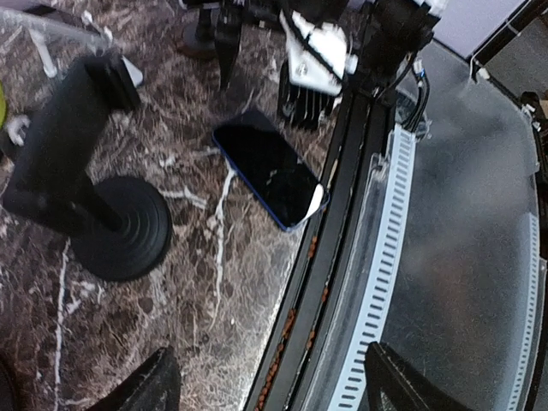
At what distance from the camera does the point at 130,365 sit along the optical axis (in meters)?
0.244

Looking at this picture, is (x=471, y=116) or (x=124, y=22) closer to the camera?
(x=124, y=22)

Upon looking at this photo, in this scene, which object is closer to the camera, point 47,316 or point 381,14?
point 47,316

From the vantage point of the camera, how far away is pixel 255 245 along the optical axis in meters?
0.307

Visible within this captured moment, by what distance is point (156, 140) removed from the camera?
31.8 centimetres

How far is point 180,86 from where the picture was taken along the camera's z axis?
0.346 meters

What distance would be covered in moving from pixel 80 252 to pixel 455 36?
793mm

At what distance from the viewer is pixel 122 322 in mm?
255

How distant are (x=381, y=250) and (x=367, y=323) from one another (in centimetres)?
8.8

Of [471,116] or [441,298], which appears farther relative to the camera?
[471,116]

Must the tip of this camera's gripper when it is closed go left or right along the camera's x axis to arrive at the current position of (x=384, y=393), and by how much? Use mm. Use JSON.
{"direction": "right", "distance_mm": 34}

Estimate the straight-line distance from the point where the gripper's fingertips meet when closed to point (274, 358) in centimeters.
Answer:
21.5

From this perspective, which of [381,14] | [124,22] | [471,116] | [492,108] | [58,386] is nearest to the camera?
[58,386]

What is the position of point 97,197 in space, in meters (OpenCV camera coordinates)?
(-0.129, -0.007, 0.197)

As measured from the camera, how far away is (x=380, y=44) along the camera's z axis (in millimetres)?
377

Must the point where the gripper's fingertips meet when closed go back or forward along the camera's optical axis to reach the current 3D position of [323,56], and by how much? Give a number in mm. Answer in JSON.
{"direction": "forward", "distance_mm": 80}

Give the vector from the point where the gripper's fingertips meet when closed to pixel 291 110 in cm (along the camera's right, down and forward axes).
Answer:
(1.3, -11.5, 8.6)

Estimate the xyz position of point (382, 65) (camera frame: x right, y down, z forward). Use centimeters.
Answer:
(18.3, -22.5, 40.6)

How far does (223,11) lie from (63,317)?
1.098 feet

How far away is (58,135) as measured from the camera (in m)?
0.091

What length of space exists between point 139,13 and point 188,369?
506mm

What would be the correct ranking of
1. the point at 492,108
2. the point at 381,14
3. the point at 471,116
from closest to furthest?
the point at 381,14, the point at 471,116, the point at 492,108

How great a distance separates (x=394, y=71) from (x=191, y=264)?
41.6 centimetres

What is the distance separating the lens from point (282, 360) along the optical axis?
276 millimetres

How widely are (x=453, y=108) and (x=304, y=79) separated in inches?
17.32

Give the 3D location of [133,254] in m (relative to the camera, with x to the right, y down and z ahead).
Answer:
(-0.129, 0.046, 0.261)

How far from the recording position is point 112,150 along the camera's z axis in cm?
30.3
